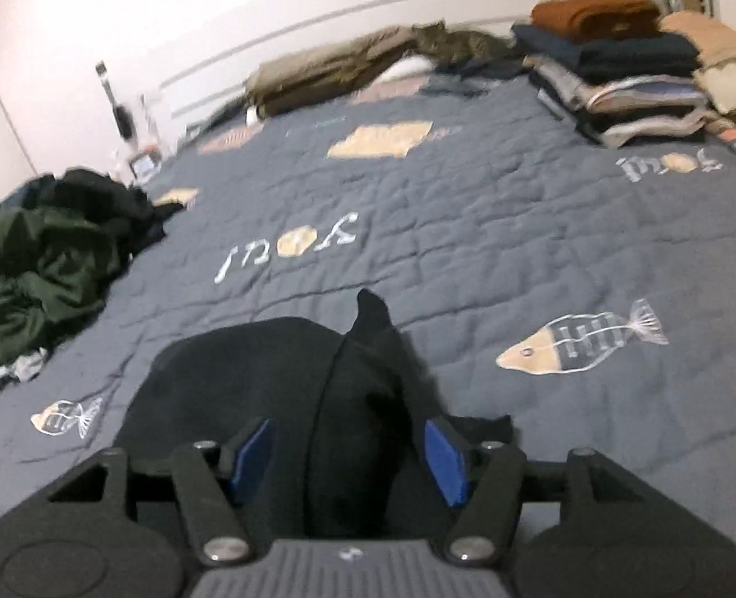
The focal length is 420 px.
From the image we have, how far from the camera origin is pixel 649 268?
32.6 centimetres

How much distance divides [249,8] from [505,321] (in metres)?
1.742

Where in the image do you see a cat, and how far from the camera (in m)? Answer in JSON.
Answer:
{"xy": [463, 44], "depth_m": 1.256}

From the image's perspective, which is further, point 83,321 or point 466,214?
point 83,321

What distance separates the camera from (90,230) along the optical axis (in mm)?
594

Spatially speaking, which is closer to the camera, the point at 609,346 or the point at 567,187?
the point at 609,346

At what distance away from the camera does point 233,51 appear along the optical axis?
151.4 centimetres

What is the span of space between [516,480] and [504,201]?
1.513 ft

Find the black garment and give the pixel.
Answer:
(254,377)

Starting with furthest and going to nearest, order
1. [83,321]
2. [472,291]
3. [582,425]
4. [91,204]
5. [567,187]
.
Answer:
[91,204], [83,321], [567,187], [472,291], [582,425]

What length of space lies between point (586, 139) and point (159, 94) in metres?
1.892

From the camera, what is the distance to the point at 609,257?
0.353 m

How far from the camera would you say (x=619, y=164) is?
1.584 ft

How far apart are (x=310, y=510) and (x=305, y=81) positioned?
142.8cm

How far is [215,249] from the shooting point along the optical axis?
62.2 centimetres

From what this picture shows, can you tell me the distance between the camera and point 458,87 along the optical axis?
100.5cm

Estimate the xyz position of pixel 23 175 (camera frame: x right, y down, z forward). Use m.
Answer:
(-2.079, -0.802, 1.835)

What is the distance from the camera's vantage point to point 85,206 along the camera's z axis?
2.131 feet

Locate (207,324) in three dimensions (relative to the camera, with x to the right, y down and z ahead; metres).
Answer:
(-0.187, 0.029, 0.464)
